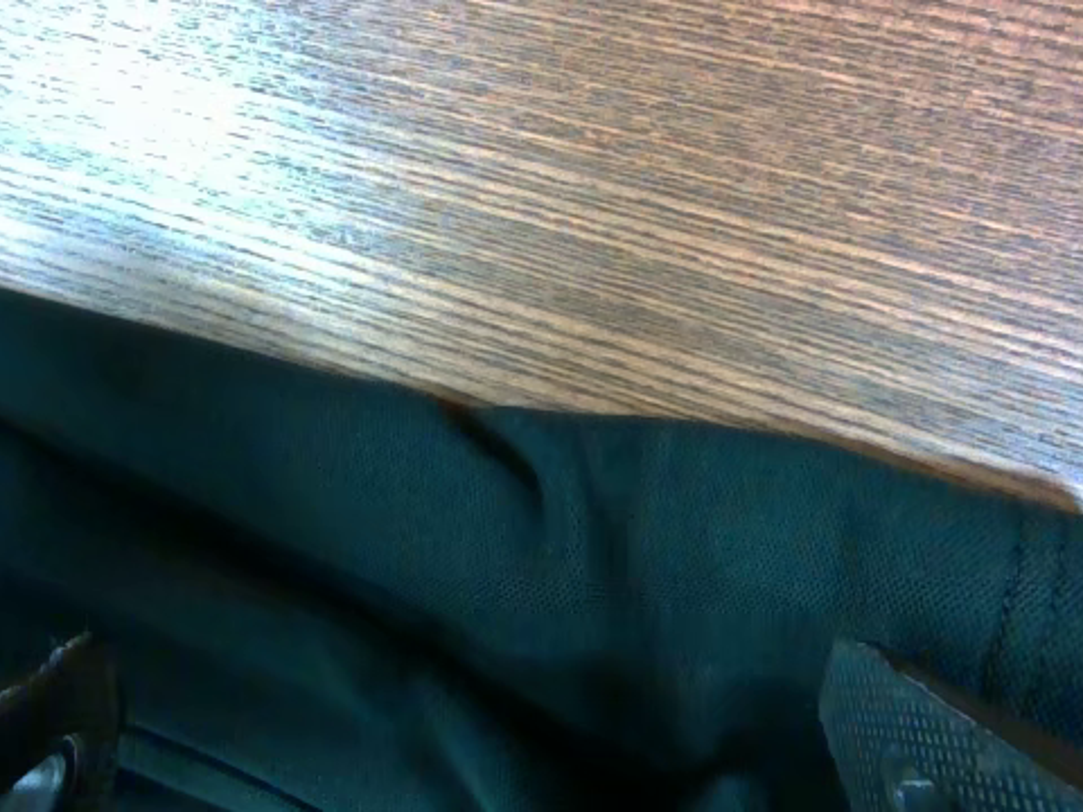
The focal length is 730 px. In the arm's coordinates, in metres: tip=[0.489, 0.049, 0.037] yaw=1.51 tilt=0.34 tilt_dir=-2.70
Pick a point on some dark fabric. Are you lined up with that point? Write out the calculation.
Dark fabric: pixel (443, 607)
Spot straight below the gripper: (528, 562)
Error right in the image ≈ -0.016 m
Error up in the image ≈ -0.011 m
Image right, in the arm's axes = (cos(yaw), sin(yaw)) = (cos(1.51), sin(1.51)) = (0.061, 0.998)
Image up, in the arm's axes = (-sin(yaw), cos(yaw)) = (-0.998, 0.061)
Move = error right · image right + error up · image up = -0.016 · (0.061, 0.998) + (-0.011) · (-0.998, 0.061) = (0.010, -0.017) m
Goal = tip + move = (0.489, 0.049) + (0.010, -0.017) = (0.499, 0.032) m
Length of the move = √(0.010² + (-0.017)²) = 0.01972 m
Lined up (within 0.02 m)? 0.01972 < 0.02, so yes
